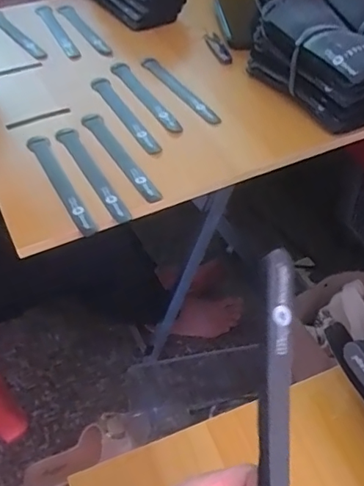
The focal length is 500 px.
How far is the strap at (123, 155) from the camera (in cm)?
61.1
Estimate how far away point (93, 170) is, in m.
0.588
